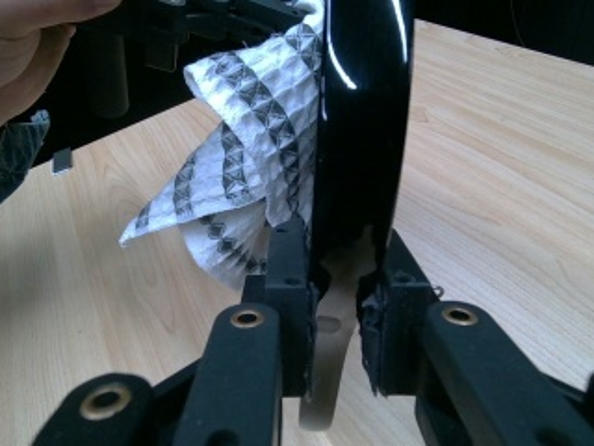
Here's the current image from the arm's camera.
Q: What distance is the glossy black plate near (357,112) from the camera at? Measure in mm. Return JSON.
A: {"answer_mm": 67}
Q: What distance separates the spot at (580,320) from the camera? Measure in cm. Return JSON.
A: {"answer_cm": 22.7}
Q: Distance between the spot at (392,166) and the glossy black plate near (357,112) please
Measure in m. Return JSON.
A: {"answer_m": 0.011}
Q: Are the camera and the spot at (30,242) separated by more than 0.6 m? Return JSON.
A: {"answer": false}
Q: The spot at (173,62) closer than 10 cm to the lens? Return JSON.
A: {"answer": false}
